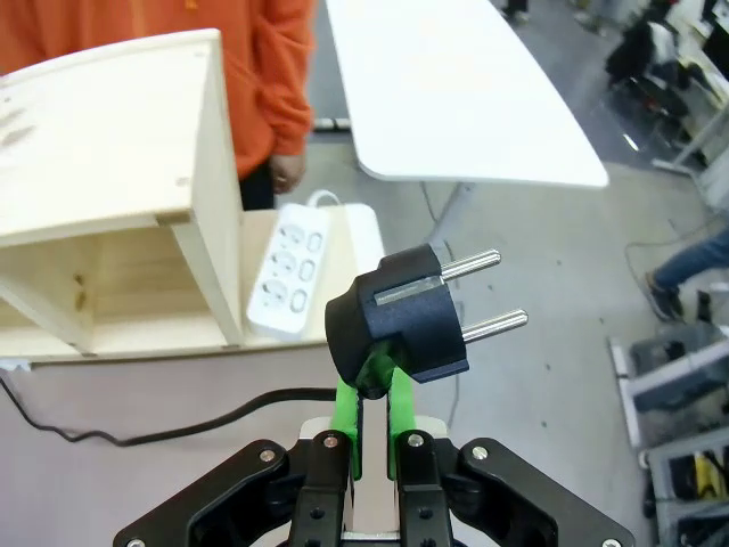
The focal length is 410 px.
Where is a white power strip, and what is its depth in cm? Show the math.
Position in the image: (285, 287)
Edges: (262, 263), (315, 280)
Apparent span = √((315 − 262)² + (280 − 263)²) = 56 px
True span ≈ 7.1 cm
Distance = focal length × true span / apparent span = 410 × 7.1 / 56 = 52.0 cm
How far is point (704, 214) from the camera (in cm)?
228.6
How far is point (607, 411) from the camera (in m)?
1.518
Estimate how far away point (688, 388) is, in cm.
128.5
